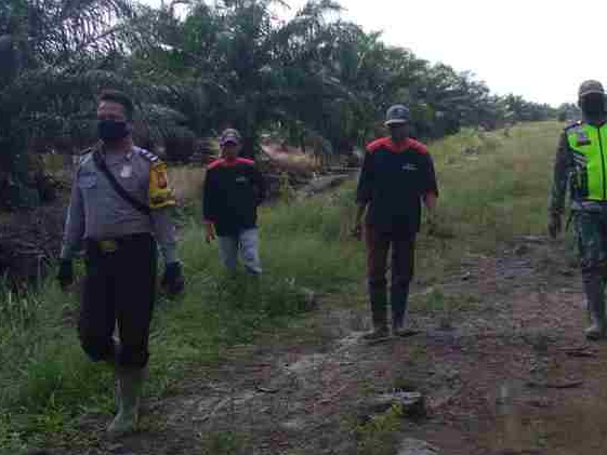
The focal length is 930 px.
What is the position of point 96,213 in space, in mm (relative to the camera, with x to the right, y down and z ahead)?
(-1099, -72, 5108)

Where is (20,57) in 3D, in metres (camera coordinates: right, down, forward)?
(-4.51, -2.71, 15.44)

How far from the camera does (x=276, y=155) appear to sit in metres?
27.4

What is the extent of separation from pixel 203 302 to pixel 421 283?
2476 millimetres

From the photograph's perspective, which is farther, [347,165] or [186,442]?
[347,165]

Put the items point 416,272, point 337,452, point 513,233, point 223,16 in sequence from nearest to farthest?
point 337,452 < point 416,272 < point 513,233 < point 223,16

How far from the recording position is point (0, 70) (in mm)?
15468

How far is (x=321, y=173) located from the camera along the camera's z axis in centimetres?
2627

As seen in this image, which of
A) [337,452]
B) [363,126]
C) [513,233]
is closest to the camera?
[337,452]

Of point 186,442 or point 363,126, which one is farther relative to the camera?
point 363,126

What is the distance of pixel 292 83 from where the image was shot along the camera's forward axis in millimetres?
22870

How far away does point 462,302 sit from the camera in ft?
27.4

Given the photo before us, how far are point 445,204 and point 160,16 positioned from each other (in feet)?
30.1

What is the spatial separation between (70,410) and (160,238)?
1.21 m

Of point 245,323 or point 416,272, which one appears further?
point 416,272

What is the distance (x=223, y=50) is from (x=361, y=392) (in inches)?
681

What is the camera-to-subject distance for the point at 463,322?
7.58 meters

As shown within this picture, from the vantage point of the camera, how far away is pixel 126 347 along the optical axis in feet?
17.0

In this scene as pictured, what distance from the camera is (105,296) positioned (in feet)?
16.8

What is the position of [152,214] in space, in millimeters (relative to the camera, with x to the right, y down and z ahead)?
(-818, -67, 5169)

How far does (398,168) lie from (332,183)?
16002mm

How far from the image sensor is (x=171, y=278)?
5.22 m

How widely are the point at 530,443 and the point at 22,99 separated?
12375 mm
